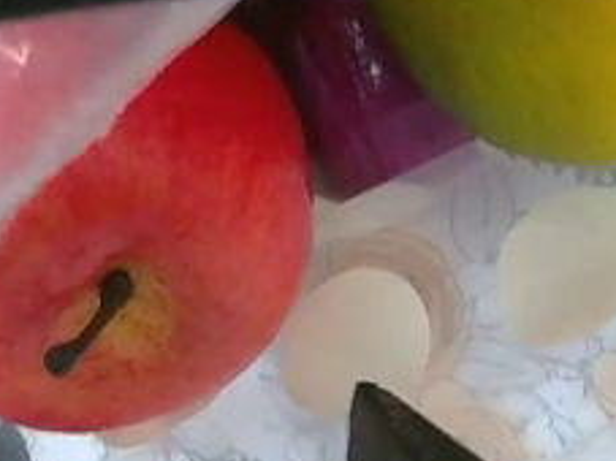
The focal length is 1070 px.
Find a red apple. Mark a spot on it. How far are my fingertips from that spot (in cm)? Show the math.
Where the fingertips would meet: at (140, 412), depth: about 14.9 cm
Red apple: at (134, 288), depth: about 17.9 cm
Forward = object depth - fingertip depth = 17.9 - 14.9 = 3.0 cm
Right of the fingertips: about -0.1 cm
Down from the fingertips: about -1.7 cm
Total distance = sqrt(forward^2 + right^2 + down^2) = sqrt(3.0^2 + (-0.1)^2 + (-1.7)^2) = 3.4 cm
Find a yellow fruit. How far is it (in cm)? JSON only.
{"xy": [563, 71], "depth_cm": 14.4}
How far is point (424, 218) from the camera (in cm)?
24.4
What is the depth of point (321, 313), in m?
0.26
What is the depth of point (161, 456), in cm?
28.6
